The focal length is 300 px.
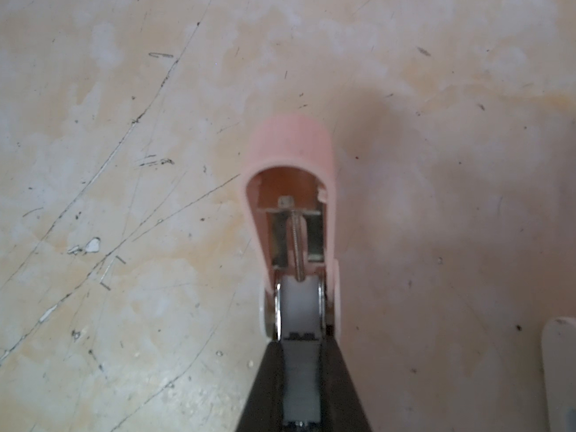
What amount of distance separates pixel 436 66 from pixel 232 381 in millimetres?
153

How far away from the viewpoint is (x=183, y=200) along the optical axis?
0.441ft

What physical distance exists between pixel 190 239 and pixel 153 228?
18 millimetres

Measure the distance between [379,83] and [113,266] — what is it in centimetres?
14.1

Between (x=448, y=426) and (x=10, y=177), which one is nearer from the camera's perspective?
(x=448, y=426)

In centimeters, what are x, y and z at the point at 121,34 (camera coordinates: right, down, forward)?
(-8.4, -8.6, 14.6)

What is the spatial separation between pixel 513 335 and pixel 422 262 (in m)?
0.041

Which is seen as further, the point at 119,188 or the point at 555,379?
the point at 119,188

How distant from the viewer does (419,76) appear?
0.126 metres

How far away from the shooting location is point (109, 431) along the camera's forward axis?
5.10 inches

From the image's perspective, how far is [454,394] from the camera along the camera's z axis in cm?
11.5

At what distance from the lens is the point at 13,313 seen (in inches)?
5.48

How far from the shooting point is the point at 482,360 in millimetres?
115

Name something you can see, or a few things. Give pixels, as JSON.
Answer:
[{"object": "stapler", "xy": [289, 139]}]

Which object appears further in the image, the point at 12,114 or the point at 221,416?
the point at 12,114

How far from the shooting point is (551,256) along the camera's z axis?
0.375 ft

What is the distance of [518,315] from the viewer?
0.375ft

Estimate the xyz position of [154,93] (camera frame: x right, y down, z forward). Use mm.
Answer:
(-64, -56, 141)
